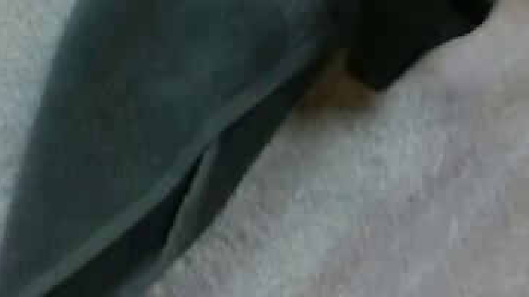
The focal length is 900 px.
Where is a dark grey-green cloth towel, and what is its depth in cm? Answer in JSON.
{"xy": [215, 6], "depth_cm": 35.5}
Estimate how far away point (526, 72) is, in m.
0.411
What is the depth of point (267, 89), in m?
0.344
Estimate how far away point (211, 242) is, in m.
0.337
